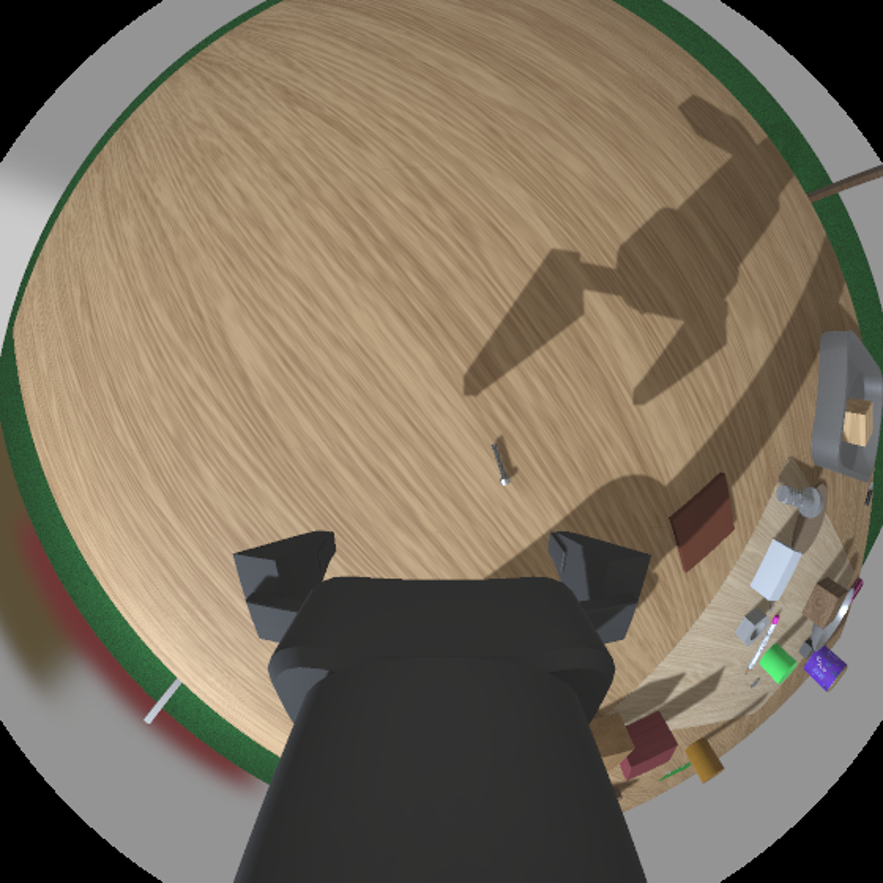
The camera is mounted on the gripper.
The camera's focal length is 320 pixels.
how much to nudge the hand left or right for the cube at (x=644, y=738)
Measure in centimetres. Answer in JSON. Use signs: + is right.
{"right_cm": 23}

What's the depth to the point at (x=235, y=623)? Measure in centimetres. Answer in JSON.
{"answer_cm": 21}

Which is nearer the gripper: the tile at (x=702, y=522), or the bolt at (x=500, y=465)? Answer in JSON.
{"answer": "bolt"}

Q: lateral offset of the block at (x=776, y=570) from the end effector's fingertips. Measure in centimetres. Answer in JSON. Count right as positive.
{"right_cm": 32}

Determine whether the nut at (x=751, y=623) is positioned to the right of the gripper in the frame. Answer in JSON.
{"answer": true}

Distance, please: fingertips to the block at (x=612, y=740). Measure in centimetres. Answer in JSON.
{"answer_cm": 31}

